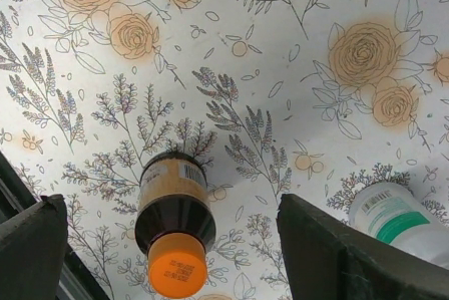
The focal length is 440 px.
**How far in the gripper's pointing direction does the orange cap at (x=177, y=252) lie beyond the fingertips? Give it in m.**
0.012

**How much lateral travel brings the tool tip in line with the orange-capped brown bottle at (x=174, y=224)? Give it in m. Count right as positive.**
+0.001

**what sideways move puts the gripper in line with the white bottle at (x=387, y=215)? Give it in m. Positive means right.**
+0.133

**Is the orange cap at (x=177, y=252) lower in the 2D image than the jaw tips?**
Yep

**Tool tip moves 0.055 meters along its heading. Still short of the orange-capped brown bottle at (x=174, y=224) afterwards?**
Nope

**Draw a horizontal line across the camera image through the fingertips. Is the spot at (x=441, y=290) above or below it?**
Below

